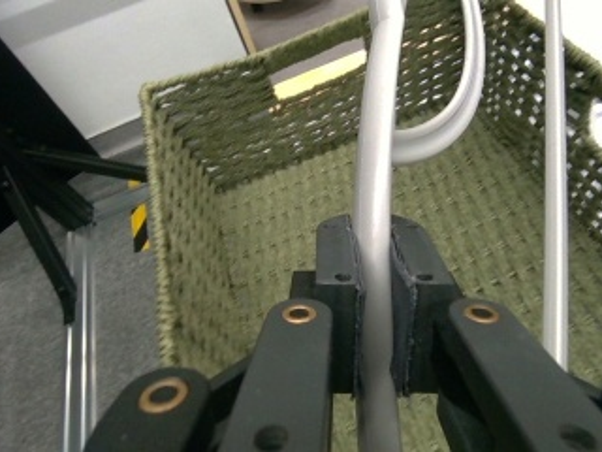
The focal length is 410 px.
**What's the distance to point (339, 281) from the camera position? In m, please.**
0.082

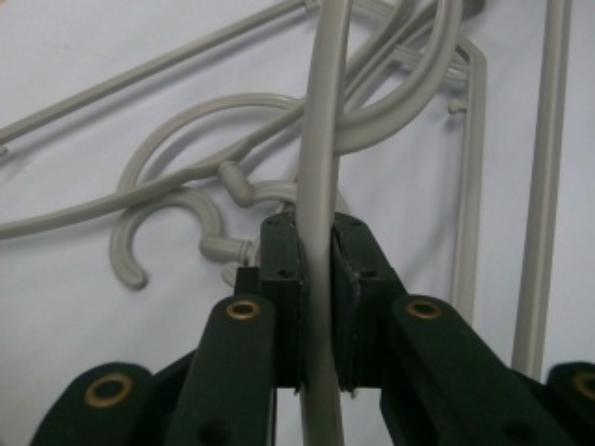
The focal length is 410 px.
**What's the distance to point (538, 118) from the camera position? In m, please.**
0.240

